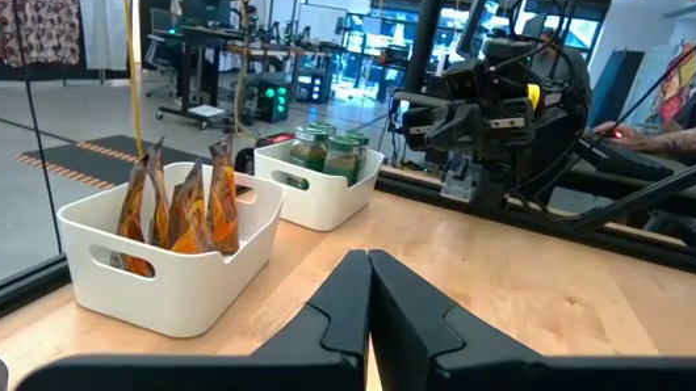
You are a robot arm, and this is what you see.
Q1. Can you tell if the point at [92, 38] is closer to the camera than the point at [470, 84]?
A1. No.

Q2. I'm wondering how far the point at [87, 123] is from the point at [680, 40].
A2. 5.93 m.

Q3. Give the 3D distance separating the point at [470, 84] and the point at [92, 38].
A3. 5.62 m.

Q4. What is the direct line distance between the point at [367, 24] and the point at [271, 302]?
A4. 4.82 m.

